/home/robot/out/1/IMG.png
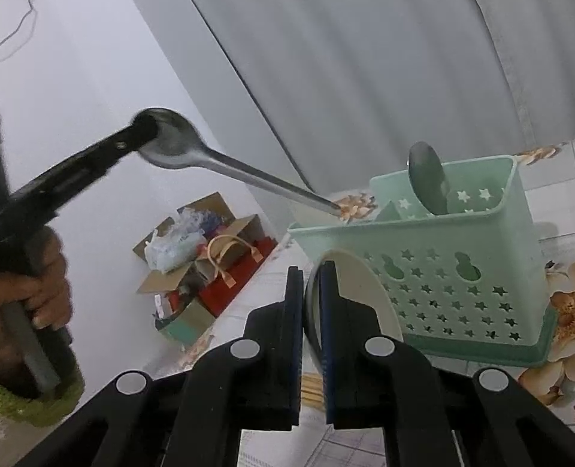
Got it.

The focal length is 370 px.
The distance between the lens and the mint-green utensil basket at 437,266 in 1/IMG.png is 0.214 metres.
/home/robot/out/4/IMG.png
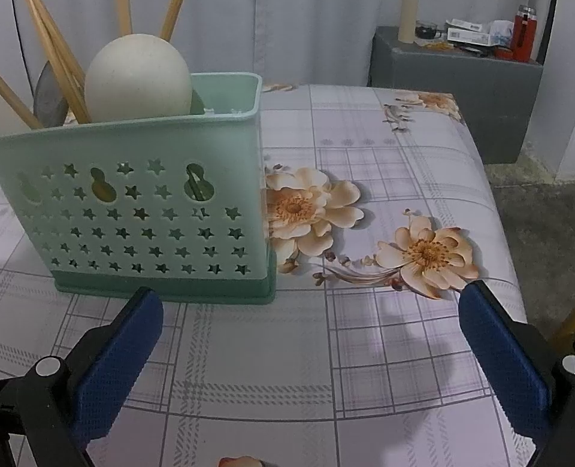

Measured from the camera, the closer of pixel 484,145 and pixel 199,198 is pixel 199,198.
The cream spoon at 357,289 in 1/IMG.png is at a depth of 0.166 metres.
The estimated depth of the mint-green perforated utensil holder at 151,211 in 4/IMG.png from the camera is 0.197 metres.
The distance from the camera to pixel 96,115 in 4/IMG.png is 0.161 metres.
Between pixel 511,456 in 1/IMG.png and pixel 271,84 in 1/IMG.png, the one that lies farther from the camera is pixel 271,84 in 1/IMG.png.
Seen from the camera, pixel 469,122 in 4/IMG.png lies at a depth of 1.037 metres.
